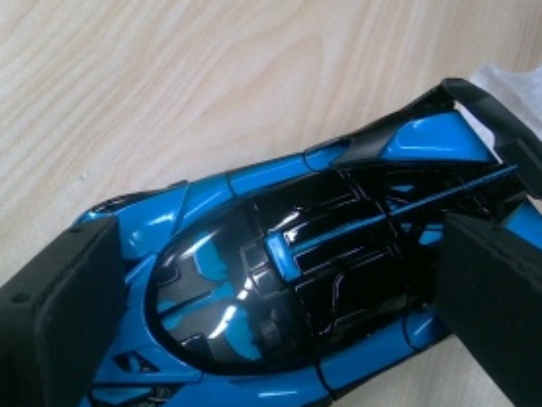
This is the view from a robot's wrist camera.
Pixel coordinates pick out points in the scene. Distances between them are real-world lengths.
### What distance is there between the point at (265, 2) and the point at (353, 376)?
Best guess: 16.0 cm.

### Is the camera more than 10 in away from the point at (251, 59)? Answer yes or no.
No

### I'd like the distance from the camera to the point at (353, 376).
Close to 9.9 cm.

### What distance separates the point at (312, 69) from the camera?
The camera is 17.6 cm from the point at (312, 69).

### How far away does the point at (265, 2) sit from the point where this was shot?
The depth is 19.1 cm.

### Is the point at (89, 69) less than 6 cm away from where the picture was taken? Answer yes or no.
No

